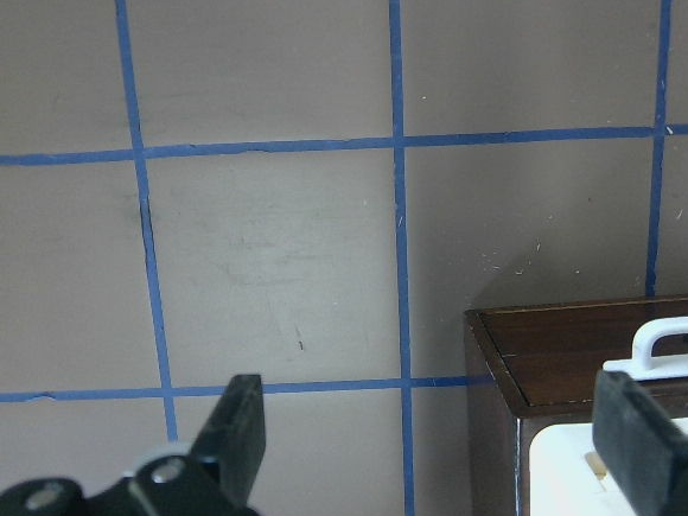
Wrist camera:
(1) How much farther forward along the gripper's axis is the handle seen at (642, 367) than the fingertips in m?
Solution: Around 0.208 m to go.
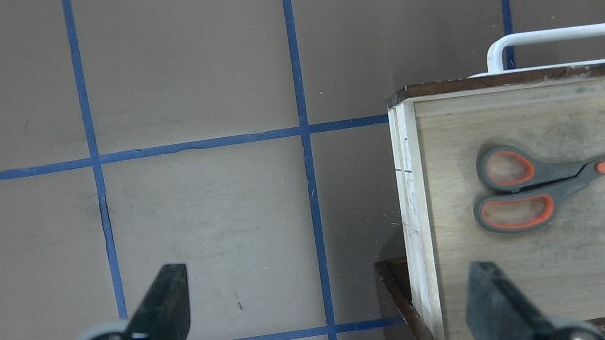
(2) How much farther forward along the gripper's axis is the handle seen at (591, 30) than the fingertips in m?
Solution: Around 0.250 m to go.
